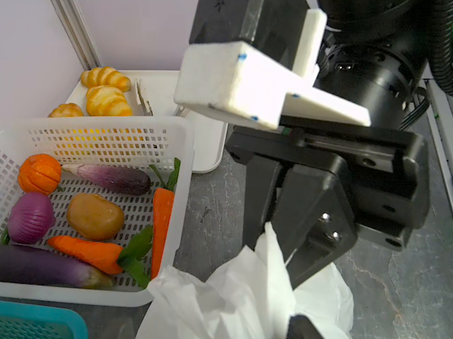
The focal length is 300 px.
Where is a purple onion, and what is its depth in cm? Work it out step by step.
Location: (32, 220)
Edge pixels: (14, 205), (47, 232)
Size in the image = sqrt((47 - 14)**2 + (232 - 205)**2) = 43 px
Real size ~ 6.0 cm
Distance = focal length * real size / size in the image = 300 * 6.0 / 43 = 41.9 cm
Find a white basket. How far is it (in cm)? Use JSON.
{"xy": [135, 142], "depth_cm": 49.8}
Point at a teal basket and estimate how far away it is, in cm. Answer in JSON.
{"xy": [32, 329], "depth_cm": 33.3}
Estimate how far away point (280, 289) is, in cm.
10.0
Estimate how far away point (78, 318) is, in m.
0.31
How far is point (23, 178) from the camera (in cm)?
49.2
